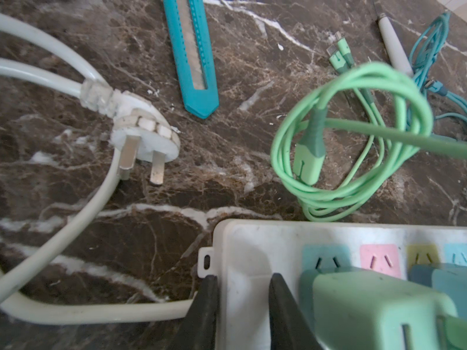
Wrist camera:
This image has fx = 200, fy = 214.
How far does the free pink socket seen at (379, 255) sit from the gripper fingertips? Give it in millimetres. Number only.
94

